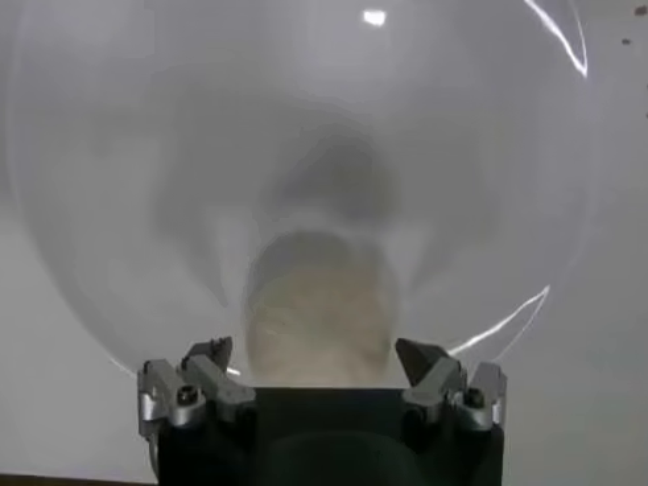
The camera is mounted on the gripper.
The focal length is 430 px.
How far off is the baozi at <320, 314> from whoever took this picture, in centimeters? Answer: 25.1 cm
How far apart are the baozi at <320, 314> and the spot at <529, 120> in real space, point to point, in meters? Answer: 0.171 m
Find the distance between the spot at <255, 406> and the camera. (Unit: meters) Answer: 0.150 m
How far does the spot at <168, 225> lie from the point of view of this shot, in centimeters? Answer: 24.1 cm
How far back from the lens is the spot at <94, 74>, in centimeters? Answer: 22.0 cm
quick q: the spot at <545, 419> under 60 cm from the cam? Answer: yep
